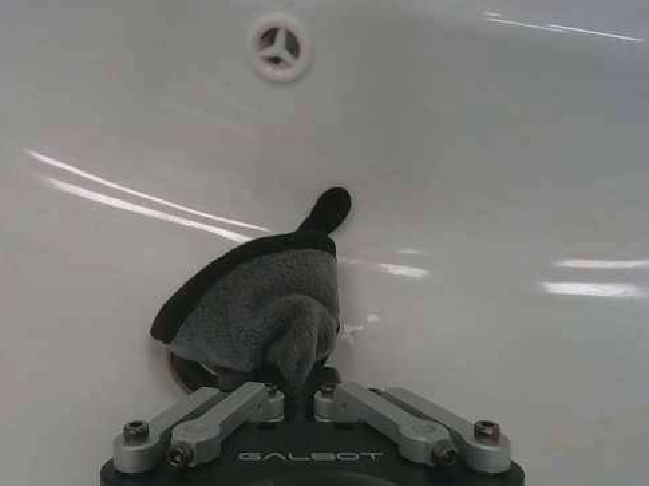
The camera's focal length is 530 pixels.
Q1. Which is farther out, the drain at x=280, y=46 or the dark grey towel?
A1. the drain

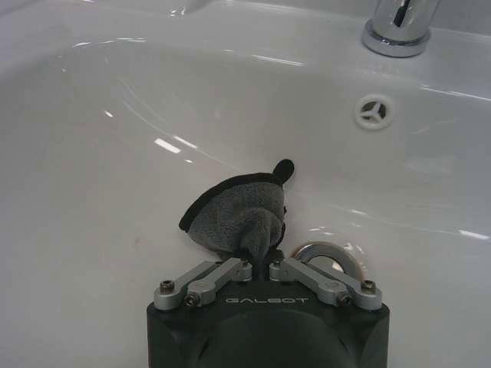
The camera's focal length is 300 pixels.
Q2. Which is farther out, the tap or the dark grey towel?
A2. the tap

